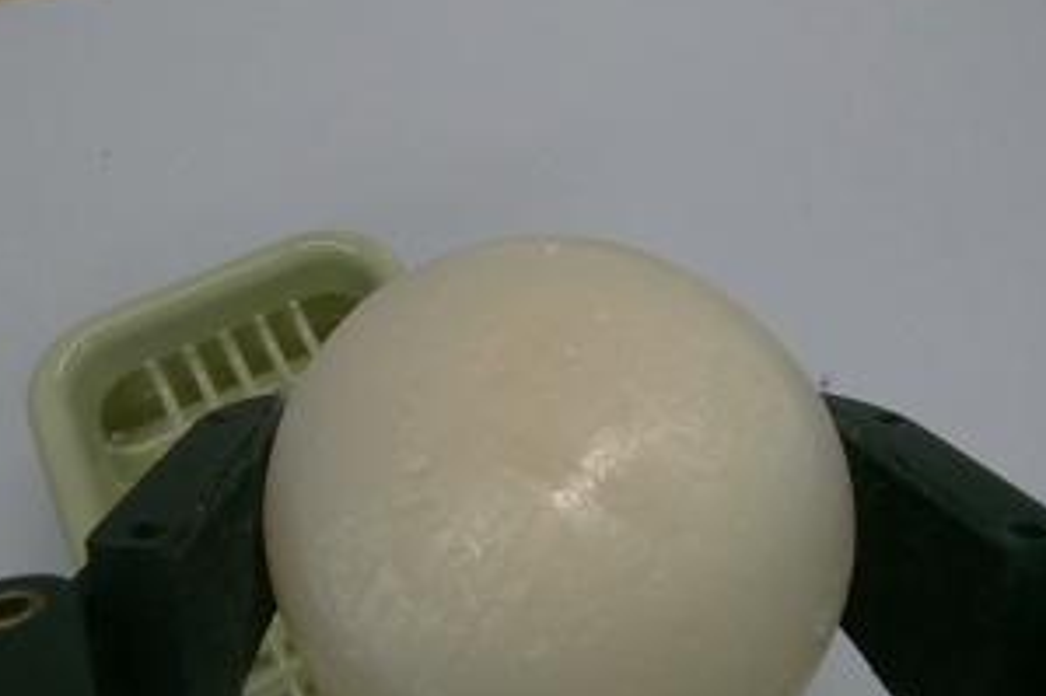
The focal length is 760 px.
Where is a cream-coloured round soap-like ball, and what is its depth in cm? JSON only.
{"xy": [561, 498], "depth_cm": 7.0}
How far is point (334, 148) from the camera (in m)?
0.23
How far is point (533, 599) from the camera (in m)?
0.07
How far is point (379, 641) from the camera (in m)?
0.07
